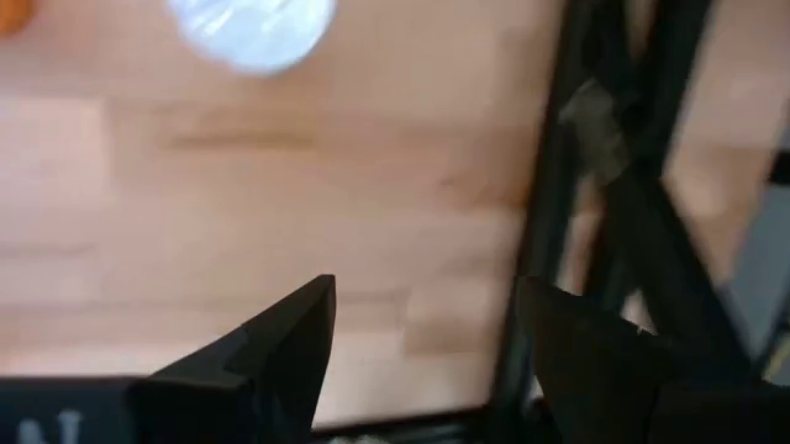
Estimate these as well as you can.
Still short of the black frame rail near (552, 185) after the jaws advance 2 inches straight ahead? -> Yes.
